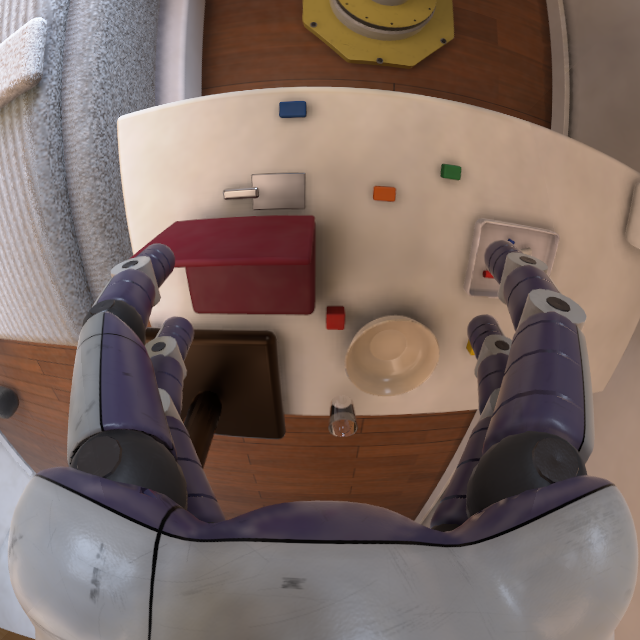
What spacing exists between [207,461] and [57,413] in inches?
58.62

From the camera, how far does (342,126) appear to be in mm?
334

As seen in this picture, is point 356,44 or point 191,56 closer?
point 191,56

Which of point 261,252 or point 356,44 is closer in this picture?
point 261,252

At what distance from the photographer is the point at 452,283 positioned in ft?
1.452

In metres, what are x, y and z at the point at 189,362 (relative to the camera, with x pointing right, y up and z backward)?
(-0.222, -0.072, -0.483)

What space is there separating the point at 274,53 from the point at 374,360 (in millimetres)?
1120

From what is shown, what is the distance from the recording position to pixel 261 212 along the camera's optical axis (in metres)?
0.394

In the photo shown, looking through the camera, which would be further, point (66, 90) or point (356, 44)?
point (356, 44)

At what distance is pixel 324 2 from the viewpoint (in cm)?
66.5

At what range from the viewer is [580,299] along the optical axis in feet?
1.470

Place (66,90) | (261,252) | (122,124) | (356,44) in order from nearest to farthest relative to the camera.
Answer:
(261,252) < (122,124) < (66,90) < (356,44)

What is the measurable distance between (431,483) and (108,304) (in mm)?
2667

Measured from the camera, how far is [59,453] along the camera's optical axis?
2.296 meters

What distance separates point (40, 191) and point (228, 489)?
2501 millimetres

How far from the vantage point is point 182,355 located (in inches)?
7.72

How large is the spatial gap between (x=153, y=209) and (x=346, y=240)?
290 mm

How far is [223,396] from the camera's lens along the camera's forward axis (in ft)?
1.711

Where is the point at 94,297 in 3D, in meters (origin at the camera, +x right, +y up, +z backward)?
(-0.585, 0.058, -0.641)

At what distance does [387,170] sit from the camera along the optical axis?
0.362 metres

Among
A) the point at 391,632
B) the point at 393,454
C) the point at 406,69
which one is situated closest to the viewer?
the point at 391,632

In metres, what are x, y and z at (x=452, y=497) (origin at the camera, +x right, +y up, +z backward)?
(0.053, -0.071, -0.100)

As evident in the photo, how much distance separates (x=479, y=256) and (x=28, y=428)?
4101mm
